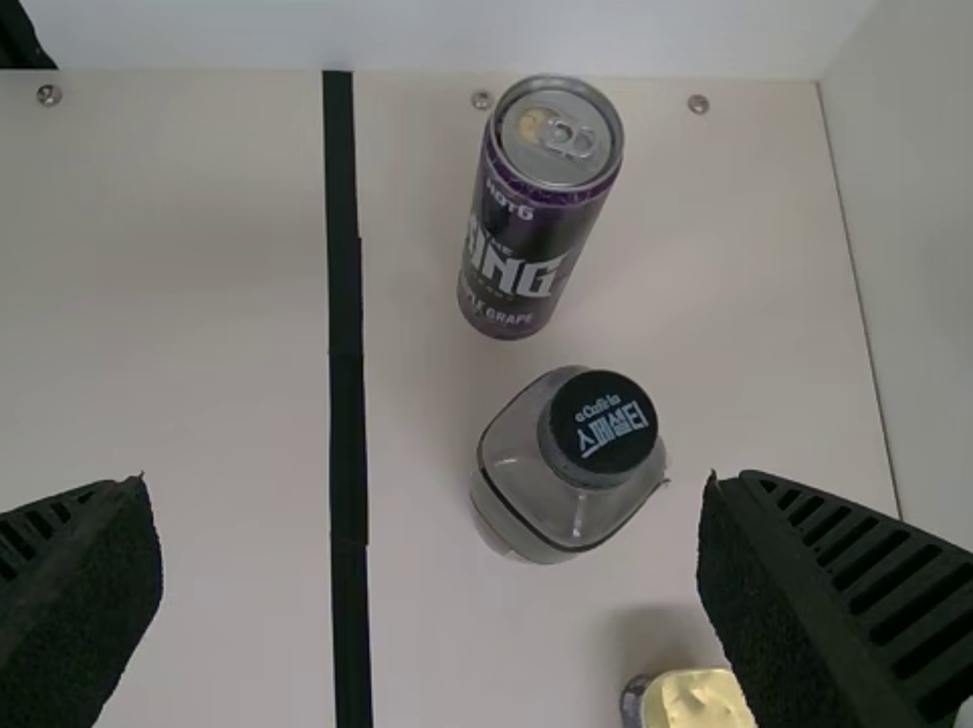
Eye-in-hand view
Q: To grasp the can seen at (554,134), what opening width is needed? Round it.
A: Around 2 inches across.
Q: distance camera the bottle
Round it.
A: It's 11 inches away.
